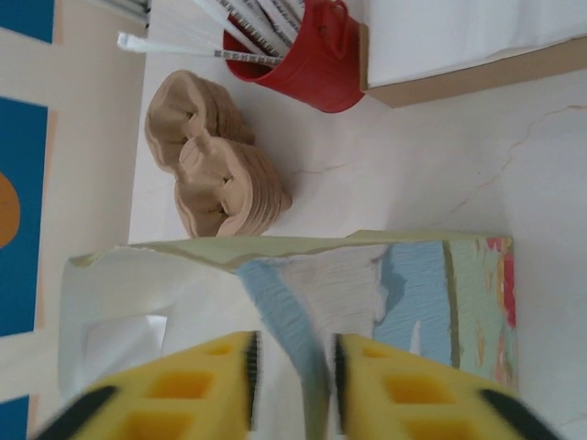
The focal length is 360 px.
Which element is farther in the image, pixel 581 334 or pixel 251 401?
pixel 581 334

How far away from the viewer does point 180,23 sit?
593 mm

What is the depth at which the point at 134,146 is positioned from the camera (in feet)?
2.50

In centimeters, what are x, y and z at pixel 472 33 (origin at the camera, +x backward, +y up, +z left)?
(-24.9, 13.0, -12.6)

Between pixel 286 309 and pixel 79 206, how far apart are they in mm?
735

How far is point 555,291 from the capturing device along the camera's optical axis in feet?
0.83

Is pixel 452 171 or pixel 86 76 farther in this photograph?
pixel 86 76

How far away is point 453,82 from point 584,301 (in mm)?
180

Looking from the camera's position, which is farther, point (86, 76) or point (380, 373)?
point (86, 76)

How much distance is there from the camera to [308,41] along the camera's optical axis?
27.4cm

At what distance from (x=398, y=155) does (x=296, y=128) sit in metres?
0.13

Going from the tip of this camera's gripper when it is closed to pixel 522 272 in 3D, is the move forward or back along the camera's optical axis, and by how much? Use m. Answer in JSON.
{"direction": "forward", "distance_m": 0.172}

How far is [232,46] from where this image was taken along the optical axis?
329 mm

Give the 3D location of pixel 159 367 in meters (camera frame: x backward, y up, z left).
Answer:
(-0.070, -0.029, 0.026)

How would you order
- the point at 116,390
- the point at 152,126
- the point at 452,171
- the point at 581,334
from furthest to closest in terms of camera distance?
the point at 152,126 → the point at 452,171 → the point at 581,334 → the point at 116,390

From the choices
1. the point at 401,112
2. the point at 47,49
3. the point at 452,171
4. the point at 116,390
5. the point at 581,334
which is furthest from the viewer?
the point at 47,49

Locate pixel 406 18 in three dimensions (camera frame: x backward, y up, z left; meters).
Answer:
(-0.278, 0.157, -0.090)

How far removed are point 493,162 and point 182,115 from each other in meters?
0.35

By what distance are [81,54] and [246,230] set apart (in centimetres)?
55.9

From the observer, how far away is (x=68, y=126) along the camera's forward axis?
665 millimetres

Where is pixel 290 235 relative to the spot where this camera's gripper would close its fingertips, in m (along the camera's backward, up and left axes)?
(-0.324, 0.016, 0.003)

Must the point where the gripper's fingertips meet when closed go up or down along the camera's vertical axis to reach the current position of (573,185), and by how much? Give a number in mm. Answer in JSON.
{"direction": "up", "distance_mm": 57}

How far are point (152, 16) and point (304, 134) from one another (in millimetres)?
459

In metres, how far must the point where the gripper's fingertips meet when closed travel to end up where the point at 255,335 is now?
0.01

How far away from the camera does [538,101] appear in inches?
10.30

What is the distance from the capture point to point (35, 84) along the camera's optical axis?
0.62 m

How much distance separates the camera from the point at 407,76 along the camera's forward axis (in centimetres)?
27.5
